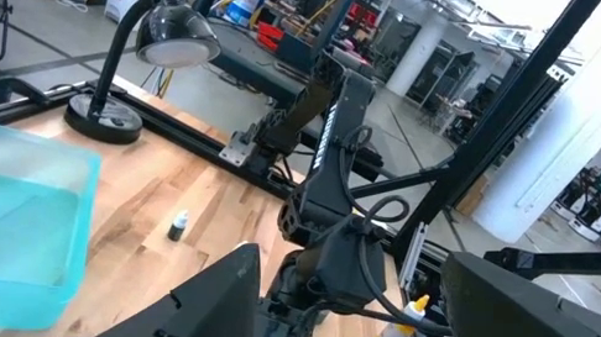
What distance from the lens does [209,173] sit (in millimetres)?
781

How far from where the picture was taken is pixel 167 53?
65.2 cm

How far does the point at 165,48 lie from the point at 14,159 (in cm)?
26.2

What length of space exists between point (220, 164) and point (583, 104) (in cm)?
354.6

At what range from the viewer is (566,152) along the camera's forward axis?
10.867 feet

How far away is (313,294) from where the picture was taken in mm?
339

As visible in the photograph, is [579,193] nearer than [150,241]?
No

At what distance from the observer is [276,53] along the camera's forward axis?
1399 mm

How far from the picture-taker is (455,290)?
83 mm

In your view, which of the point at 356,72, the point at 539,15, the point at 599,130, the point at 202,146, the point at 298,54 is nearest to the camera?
the point at 356,72

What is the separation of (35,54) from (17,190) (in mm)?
2580

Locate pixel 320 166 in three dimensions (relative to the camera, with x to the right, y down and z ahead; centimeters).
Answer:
(2.2, -0.2, 43.3)

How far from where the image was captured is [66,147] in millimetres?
538

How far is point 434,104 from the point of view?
4.85 meters

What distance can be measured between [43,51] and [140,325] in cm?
320.9

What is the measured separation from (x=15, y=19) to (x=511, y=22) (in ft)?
15.18

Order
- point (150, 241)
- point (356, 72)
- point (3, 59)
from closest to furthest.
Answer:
point (356, 72), point (150, 241), point (3, 59)

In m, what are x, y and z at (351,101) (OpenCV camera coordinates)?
(0.061, -0.078, 0.476)

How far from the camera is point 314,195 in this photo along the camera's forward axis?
16.21 inches

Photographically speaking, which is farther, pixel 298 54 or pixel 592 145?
pixel 592 145

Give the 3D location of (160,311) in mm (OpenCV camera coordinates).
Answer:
(-24, 24, 67)

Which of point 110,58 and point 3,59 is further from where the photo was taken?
point 3,59
